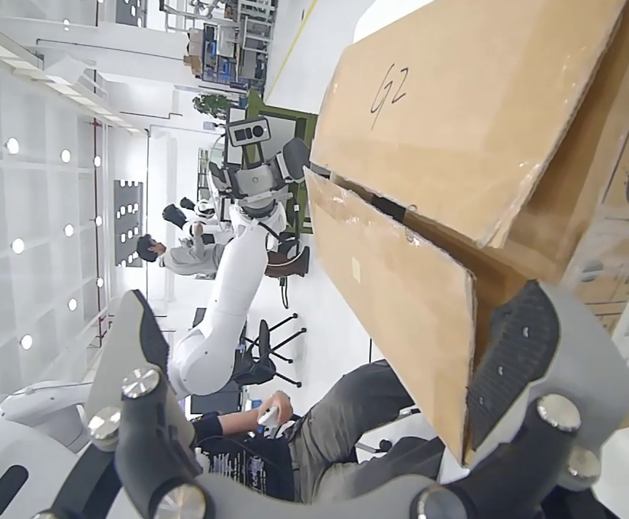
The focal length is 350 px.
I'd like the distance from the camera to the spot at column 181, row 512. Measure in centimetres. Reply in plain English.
The estimated depth of the spot at column 181, row 512 from the camera is 5 cm.
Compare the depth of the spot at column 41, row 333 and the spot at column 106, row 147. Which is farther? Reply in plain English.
Between the spot at column 106, row 147 and the spot at column 41, row 333, the one that lies farther from the camera is the spot at column 106, row 147.
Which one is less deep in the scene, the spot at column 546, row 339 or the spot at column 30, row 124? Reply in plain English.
Between the spot at column 30, row 124 and the spot at column 546, row 339, the nearer to the camera turns out to be the spot at column 546, row 339.
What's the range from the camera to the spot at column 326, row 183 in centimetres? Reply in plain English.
Along the camera's viewing axis, the spot at column 326, row 183 is 33 cm out.
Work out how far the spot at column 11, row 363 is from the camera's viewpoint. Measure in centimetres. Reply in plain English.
From the look of it, the spot at column 11, row 363 is 477 cm from the camera.
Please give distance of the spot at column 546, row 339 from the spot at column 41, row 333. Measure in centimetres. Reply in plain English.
The vector from the spot at column 546, row 339 to the spot at column 41, row 333 has a length of 684 cm.
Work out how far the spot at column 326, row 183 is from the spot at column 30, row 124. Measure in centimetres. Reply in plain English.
The direct distance between the spot at column 326, row 183 and the spot at column 30, row 124 works out to 654 cm.
